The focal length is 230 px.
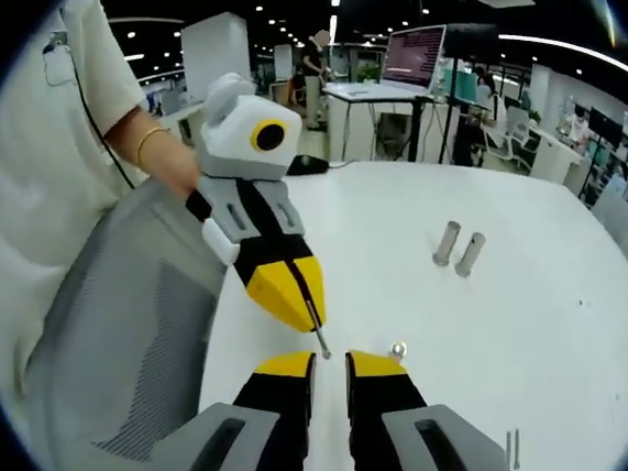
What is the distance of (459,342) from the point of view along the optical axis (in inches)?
7.92

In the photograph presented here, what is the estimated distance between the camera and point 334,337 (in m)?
0.23

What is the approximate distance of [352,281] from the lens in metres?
0.28

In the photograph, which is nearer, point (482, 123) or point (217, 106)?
point (217, 106)

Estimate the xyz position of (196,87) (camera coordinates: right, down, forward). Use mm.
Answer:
(-2089, -2642, 3125)

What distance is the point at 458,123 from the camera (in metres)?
1.74

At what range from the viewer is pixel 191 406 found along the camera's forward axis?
7.68 inches

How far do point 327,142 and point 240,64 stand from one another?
98.25 inches

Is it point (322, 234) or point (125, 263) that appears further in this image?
point (322, 234)

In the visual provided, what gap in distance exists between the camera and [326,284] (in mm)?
282

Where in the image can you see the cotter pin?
(319, 336)

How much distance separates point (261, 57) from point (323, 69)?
2.43 m

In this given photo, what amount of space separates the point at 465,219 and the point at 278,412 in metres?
0.43

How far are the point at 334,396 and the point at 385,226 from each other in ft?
0.87

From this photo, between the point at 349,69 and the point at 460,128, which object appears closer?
the point at 460,128

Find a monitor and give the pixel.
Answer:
(415,55)

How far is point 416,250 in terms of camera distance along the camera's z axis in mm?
316

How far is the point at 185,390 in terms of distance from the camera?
203mm

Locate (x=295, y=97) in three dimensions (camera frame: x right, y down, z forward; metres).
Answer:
(-0.390, -2.739, 4.035)
